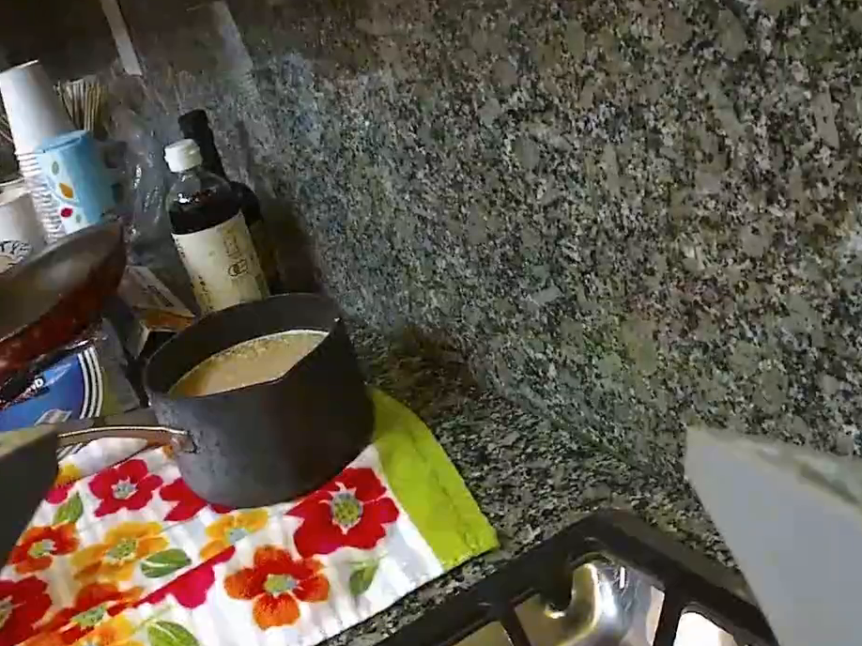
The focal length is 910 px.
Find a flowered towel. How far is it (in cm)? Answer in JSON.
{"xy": [141, 596], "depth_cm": 54.2}
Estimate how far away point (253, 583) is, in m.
0.53
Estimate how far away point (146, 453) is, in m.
0.71
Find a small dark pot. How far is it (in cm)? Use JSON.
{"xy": [275, 441], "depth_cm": 59.1}
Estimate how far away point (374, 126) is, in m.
0.68
